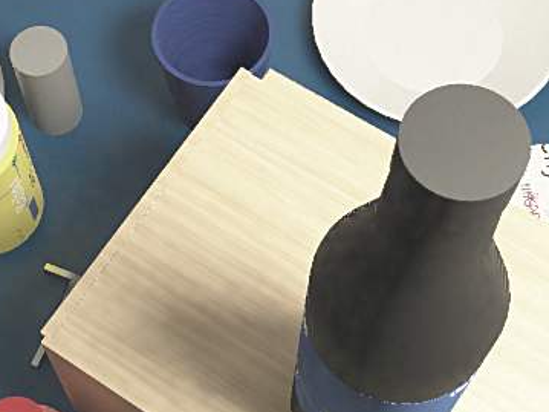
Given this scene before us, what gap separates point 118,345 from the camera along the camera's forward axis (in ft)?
1.595

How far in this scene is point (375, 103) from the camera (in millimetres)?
706

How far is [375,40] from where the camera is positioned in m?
0.746

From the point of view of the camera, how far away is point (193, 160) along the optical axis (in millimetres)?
524

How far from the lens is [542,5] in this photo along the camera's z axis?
0.743m

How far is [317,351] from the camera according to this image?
0.366m

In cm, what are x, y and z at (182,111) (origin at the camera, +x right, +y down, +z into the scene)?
(-5.5, -5.7, 69.8)

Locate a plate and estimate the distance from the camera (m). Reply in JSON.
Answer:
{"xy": [436, 13], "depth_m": 0.755}

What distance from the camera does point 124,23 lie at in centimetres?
75.2

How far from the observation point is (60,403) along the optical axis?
0.646m
